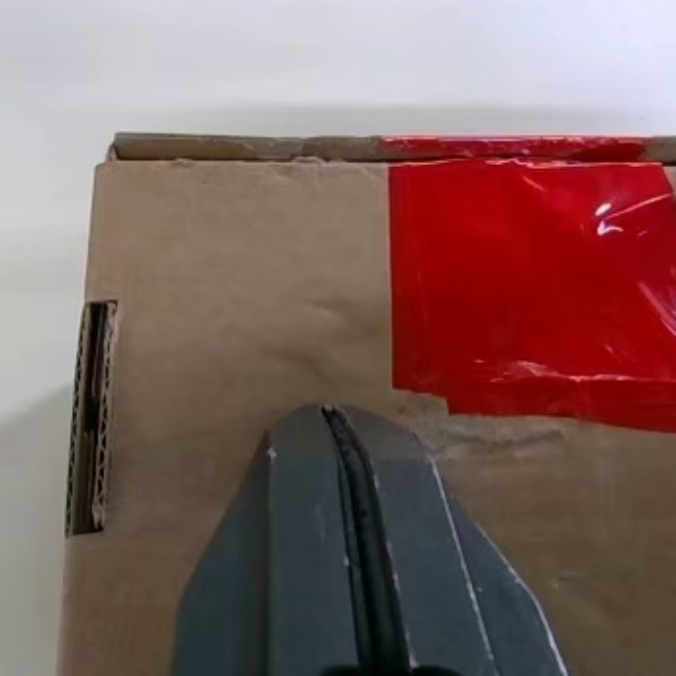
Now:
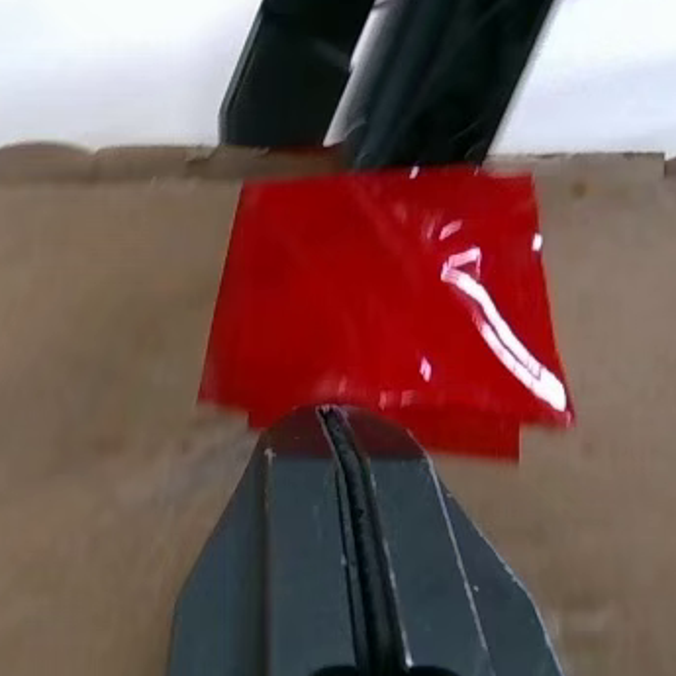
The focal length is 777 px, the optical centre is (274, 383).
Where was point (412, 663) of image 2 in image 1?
on the gripper
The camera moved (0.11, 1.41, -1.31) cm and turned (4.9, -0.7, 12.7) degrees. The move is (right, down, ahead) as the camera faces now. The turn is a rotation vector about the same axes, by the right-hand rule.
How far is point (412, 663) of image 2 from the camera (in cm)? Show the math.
Same point in image 1: it moves with the camera, so can't triangulate
Estimated depth ~ 5.8 cm
